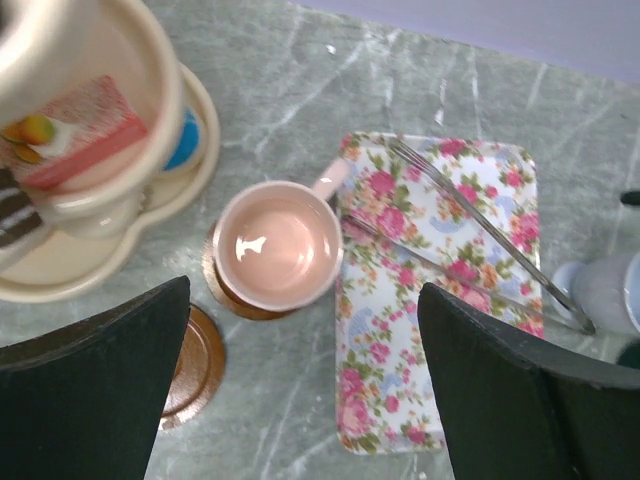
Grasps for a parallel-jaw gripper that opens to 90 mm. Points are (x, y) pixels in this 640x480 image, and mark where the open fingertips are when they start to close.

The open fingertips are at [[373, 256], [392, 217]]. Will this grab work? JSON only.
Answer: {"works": true}

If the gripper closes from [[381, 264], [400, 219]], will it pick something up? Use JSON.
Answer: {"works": true}

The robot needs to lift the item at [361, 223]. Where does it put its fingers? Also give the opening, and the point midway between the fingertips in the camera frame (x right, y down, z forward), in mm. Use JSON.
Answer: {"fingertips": [[394, 256], [403, 235]], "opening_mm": 23, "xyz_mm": [78, 4, 384]}

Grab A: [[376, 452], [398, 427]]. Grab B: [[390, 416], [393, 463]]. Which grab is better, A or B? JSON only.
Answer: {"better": "B", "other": "slips"}

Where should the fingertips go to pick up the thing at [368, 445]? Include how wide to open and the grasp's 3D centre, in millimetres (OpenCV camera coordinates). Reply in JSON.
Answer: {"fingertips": [[386, 456], [388, 422]], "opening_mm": 31, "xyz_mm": [64, 184, 364]}

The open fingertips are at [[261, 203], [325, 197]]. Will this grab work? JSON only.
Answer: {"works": false, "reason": "finger_hits_object"}

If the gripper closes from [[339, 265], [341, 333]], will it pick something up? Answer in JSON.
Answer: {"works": false, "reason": "finger_hits_object"}

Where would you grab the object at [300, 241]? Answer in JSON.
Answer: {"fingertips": [[265, 332], [279, 271]]}

